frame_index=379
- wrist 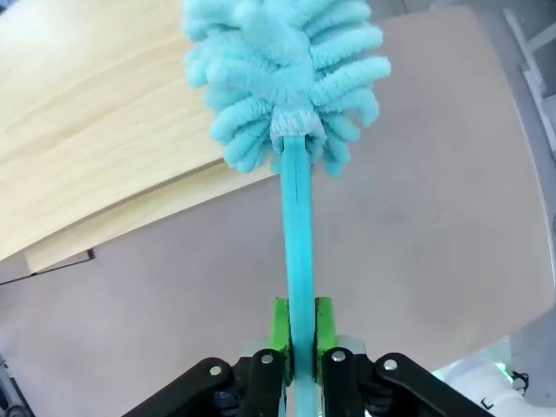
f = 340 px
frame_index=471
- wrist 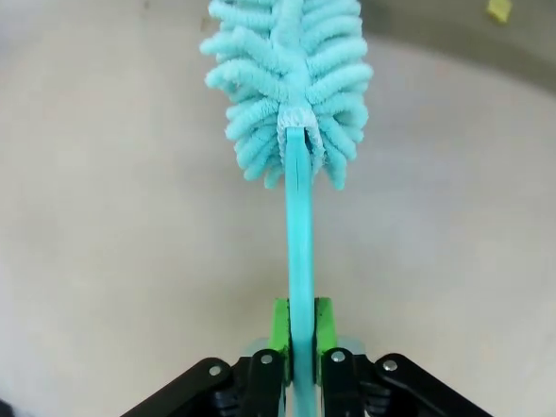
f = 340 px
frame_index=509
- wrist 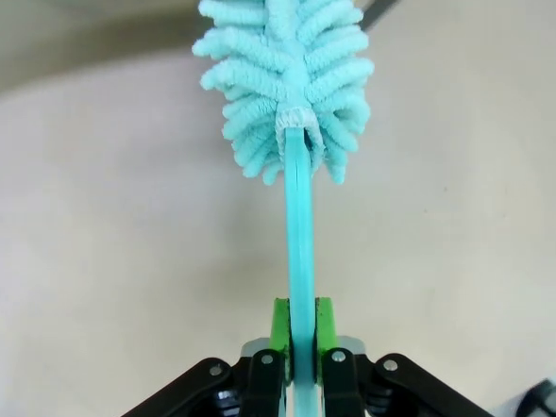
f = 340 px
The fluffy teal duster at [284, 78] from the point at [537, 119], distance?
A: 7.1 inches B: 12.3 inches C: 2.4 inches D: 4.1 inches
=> B
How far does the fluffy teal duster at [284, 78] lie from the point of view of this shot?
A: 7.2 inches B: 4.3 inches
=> B
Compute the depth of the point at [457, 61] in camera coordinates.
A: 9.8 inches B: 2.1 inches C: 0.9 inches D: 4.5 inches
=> A
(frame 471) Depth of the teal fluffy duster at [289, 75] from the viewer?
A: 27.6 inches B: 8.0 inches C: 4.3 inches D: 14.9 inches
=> C
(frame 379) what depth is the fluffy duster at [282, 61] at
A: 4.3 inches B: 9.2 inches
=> A
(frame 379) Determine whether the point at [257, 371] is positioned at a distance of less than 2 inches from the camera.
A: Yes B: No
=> B
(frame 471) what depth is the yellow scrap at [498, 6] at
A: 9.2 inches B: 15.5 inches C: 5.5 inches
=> A
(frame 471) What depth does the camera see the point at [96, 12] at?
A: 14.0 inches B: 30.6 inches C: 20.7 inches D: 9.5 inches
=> D
